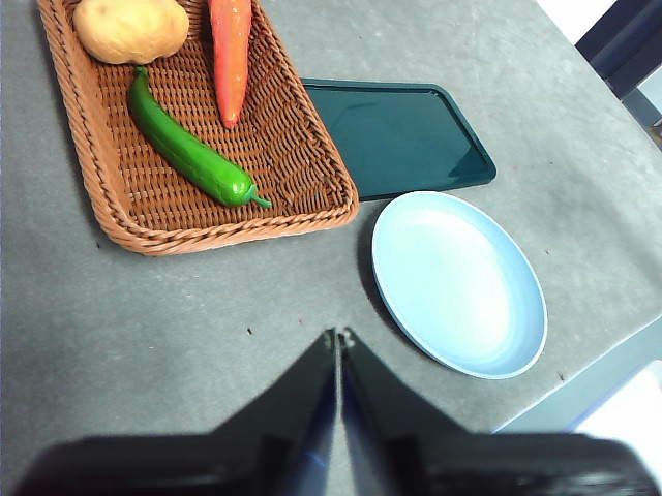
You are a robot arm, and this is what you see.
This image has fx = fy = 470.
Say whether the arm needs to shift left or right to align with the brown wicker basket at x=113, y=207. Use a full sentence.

To reach the brown wicker basket at x=113, y=207, the hand has to go left.

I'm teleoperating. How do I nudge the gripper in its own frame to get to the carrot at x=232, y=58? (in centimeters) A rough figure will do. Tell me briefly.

You'd move 10cm to the left, 8cm up and 35cm forward.

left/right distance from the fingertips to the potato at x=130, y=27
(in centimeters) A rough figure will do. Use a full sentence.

The left/right displacement of the potato at x=130, y=27 relative to the tool tip is 17cm to the left.

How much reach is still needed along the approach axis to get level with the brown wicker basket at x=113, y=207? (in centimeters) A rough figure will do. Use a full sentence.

The brown wicker basket at x=113, y=207 lies ahead of the gripper tips, along the gripper axis, by 16cm.

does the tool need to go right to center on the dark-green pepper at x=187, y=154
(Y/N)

N.

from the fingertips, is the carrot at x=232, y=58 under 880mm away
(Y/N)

Y.

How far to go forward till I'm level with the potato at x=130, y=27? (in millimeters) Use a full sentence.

The axial distance from the jaws to the potato at x=130, y=27 is 308mm.

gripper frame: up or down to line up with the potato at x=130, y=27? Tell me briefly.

It's up in the gripper's frame.

